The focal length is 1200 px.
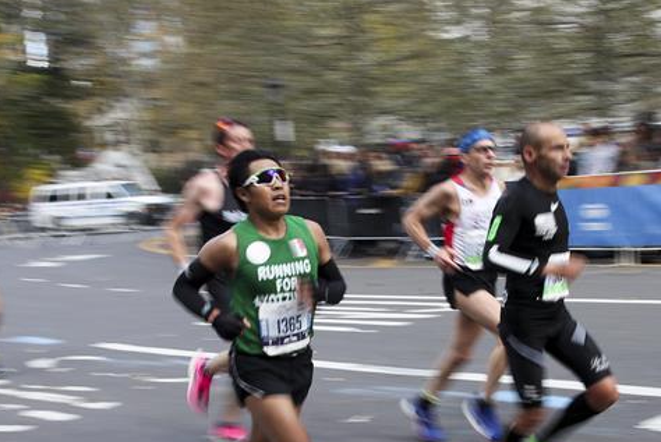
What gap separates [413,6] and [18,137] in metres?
50.4

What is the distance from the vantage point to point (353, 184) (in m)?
22.5

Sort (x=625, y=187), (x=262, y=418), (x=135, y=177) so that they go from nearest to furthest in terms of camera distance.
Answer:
(x=262, y=418), (x=625, y=187), (x=135, y=177)

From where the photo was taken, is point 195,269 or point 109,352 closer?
point 195,269

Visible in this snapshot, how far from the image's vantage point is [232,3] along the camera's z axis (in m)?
24.9

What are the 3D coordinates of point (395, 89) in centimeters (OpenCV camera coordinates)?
(124, -253, 2349)

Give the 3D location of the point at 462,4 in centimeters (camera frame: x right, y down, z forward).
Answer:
(252, -414, 2347)

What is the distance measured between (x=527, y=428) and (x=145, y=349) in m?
7.16

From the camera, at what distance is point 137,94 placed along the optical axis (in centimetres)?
4861

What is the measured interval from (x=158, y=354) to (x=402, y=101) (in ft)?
42.4

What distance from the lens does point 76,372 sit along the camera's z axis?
10.8 m

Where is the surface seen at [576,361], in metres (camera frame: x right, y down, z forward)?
(1.09, 0.63, 5.40)

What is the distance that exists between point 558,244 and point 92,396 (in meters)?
5.11

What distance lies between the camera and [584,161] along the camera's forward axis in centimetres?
1875

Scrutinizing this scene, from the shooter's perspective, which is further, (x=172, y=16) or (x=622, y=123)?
(x=172, y=16)

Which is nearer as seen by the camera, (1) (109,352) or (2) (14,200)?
(1) (109,352)

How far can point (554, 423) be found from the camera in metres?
5.61

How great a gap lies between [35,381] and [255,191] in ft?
20.8

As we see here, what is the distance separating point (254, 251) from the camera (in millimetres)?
4736

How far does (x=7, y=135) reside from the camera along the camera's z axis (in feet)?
229

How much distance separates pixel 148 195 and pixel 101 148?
17.6 meters

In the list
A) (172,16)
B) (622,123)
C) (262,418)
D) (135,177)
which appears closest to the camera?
(262,418)

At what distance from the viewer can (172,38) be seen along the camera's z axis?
30814 millimetres
